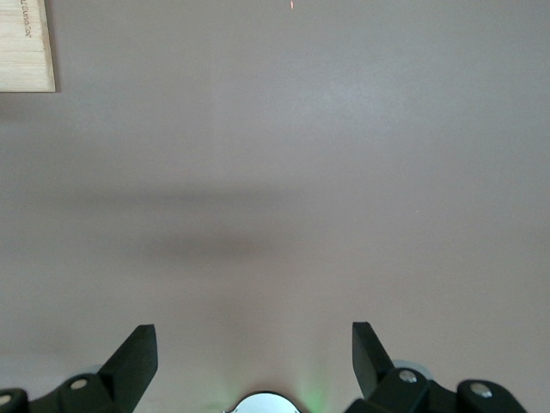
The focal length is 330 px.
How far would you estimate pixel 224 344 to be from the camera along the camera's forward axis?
67.5cm

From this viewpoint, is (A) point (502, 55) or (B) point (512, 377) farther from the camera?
(B) point (512, 377)

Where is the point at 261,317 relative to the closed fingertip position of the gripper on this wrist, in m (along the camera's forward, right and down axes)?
(0.495, -0.020, 0.158)

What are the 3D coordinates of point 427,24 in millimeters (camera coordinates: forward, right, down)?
(539, 246, -300)

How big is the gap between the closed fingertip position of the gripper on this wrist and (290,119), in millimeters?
470

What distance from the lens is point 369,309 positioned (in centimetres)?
64.5

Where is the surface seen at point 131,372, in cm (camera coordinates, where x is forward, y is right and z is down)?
(12.4, -5.5, 6.2)

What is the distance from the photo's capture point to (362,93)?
1.858ft

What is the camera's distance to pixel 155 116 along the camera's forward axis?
1.937 feet

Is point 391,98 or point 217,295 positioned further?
point 217,295

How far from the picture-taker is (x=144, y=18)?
55.9cm

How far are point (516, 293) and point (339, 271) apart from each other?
340 mm

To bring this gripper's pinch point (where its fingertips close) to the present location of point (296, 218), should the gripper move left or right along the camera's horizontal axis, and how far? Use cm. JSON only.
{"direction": "right", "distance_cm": 4.7}

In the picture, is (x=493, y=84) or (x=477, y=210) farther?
(x=477, y=210)

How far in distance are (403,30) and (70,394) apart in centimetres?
62.5

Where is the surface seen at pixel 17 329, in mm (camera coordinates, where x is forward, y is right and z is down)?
(689, -543, 255)

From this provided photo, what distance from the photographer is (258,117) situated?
582 millimetres

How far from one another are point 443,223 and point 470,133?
163 mm

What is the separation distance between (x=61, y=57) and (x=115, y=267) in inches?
15.45

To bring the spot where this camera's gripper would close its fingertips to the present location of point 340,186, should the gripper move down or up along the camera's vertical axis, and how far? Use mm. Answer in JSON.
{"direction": "up", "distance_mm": 99}

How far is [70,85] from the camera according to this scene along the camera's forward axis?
58.7cm

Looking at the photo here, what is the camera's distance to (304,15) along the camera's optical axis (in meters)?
0.55

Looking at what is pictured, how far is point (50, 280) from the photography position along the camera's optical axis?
663 mm

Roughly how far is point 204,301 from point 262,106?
1.275 feet

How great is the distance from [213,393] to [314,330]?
26.0 cm
